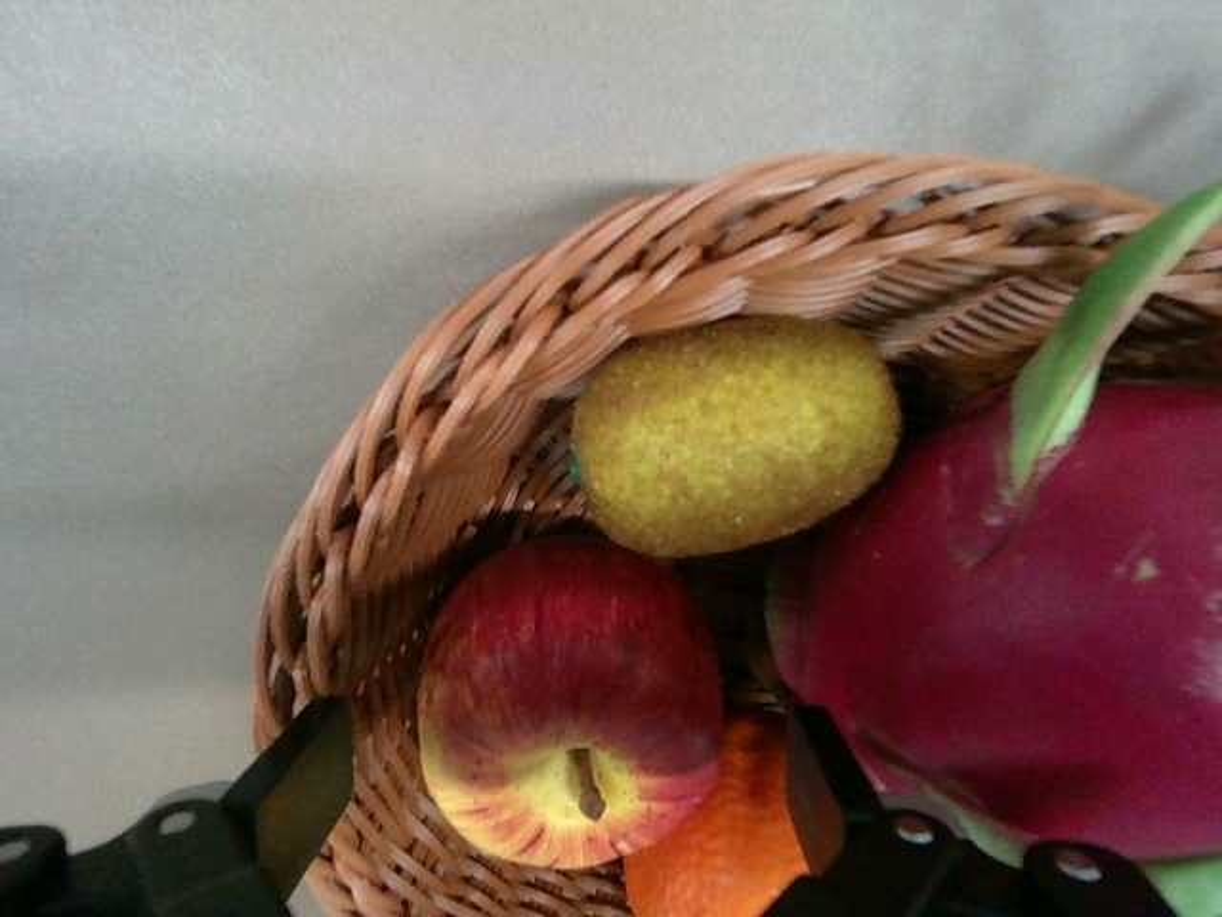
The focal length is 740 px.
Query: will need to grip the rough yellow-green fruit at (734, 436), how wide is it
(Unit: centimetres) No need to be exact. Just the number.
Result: 4
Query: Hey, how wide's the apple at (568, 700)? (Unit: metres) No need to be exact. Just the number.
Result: 0.06
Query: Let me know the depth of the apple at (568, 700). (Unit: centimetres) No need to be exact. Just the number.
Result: 14
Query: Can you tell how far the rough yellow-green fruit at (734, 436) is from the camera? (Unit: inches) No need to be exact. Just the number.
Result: 5
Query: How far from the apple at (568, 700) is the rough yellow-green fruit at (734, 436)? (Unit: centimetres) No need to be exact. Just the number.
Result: 6
